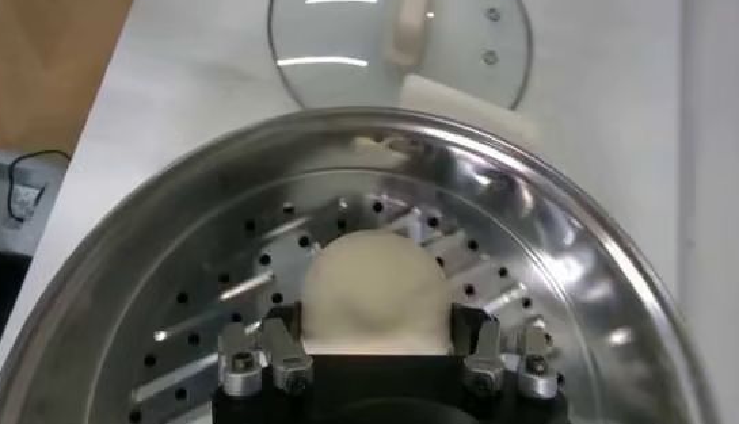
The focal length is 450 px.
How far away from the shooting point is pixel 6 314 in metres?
0.78

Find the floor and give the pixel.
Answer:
(10, 45)

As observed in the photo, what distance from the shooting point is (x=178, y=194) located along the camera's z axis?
214 mm

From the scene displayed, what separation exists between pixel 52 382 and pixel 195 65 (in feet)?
1.09

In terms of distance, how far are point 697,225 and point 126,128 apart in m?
0.57

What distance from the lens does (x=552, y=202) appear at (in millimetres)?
219

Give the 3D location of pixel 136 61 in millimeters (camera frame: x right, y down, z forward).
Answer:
(-230, -148, 425)

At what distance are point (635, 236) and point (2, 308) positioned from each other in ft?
3.26

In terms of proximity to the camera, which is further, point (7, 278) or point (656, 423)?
point (7, 278)

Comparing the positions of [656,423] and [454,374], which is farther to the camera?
[656,423]

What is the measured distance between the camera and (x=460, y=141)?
0.23m

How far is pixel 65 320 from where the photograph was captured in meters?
0.18

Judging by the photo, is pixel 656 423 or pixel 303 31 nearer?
pixel 656 423

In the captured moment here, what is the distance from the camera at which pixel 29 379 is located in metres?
0.17

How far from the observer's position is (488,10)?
1.614ft

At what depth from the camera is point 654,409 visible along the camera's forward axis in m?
0.21

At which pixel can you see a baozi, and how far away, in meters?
(373,289), 0.226 meters

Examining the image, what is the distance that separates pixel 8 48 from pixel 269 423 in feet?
5.01

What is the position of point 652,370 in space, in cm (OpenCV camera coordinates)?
(12.9, 7.2, 20.7)
